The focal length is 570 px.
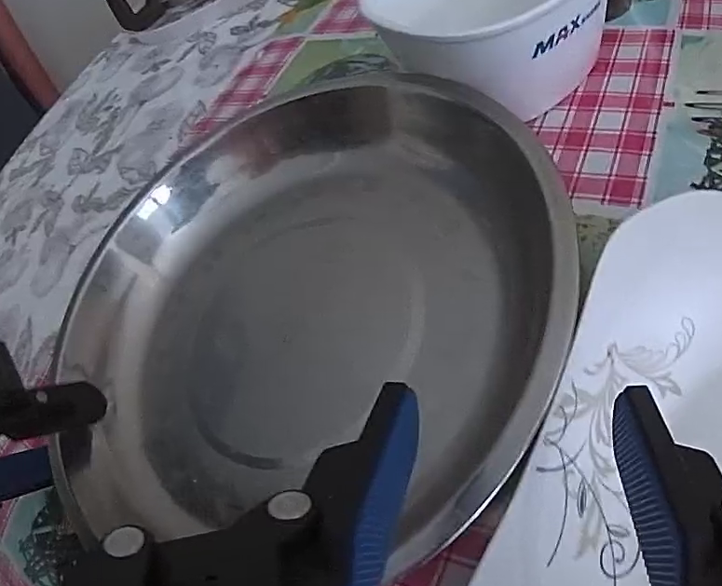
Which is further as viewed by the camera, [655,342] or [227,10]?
[227,10]

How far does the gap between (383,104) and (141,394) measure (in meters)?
0.174

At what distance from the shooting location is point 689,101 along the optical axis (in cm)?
21.0

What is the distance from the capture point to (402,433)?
4.26 inches

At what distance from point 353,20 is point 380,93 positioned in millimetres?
150

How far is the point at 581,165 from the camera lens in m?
0.218

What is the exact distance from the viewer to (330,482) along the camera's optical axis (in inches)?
3.58

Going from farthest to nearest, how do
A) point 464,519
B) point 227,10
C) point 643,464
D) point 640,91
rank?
1. point 227,10
2. point 640,91
3. point 464,519
4. point 643,464

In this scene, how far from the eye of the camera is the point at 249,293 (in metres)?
0.257

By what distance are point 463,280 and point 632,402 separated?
115 millimetres

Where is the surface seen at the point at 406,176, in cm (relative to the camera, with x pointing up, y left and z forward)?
(5.1, -2.0, 25.0)

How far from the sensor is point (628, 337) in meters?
0.150

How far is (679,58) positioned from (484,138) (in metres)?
0.117

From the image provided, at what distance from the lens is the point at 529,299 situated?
0.598 ft

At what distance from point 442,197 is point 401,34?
7.0cm

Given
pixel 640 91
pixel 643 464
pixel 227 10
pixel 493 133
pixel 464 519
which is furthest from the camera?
pixel 227 10

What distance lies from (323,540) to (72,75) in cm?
151.4

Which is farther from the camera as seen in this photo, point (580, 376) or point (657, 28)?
point (657, 28)

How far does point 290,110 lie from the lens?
0.901 ft

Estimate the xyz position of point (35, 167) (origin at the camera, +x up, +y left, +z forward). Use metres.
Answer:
(0.110, 0.327, 0.488)

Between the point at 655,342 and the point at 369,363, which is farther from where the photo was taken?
the point at 369,363

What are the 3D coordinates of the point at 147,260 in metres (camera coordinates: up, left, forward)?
(0.015, 0.111, 0.281)

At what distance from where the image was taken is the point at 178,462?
0.224 metres
